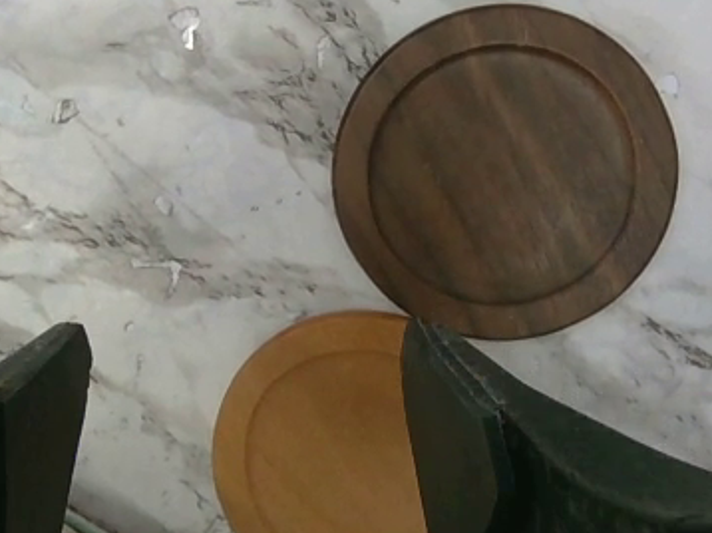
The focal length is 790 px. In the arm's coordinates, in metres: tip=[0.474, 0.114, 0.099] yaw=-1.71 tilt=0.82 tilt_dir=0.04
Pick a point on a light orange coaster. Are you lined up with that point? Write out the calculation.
Light orange coaster: at (313, 460)
Going straight down, the gripper lands at: (304, 282)
Error right in the picture ≈ 0.003 m
Error up in the picture ≈ -0.052 m
Picture right, in the arm's axes = (cos(yaw), sin(yaw)) = (cos(-1.71), sin(-1.71)) = (-0.139, -0.990)
Picture up, in the arm's axes = (-sin(yaw), cos(yaw)) = (0.990, -0.139)
Move = error right · picture right + error up · picture up = 0.003 · (-0.139, -0.990) + (-0.052) · (0.990, -0.139) = (-0.052, 0.004) m
New position = tip + move = (0.474, 0.114) + (-0.052, 0.004) = (0.422, 0.118) m
Distance to move = √((-0.052)² + 0.004²) = 0.052 m
Lined up (within 0.02 m)? 0.052 ≥ 0.02, so no
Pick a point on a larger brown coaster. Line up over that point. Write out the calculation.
Larger brown coaster: at (508, 158)
Going straight down, the gripper lands at: (304, 282)
Error right in the picture ≈ 0.056 m
Error up in the picture ≈ 0.036 m
Picture right, in the arm's axes = (cos(yaw), sin(yaw)) = (cos(-1.71), sin(-1.71)) = (-0.139, -0.990)
Picture up, in the arm's axes = (-sin(yaw), cos(yaw)) = (0.990, -0.139)
Move = error right · picture right + error up · picture up = 0.056 · (-0.139, -0.990) + 0.036 · (0.990, -0.139) = (0.028, -0.060) m
New position = tip + move = (0.474, 0.114) + (0.028, -0.060) = (0.502, 0.054) m
Distance to move = √(0.028² + (-0.060)²) = 0.066 m
Lined up already (within 0.02 m)? 0.066 ≥ 0.02, so no
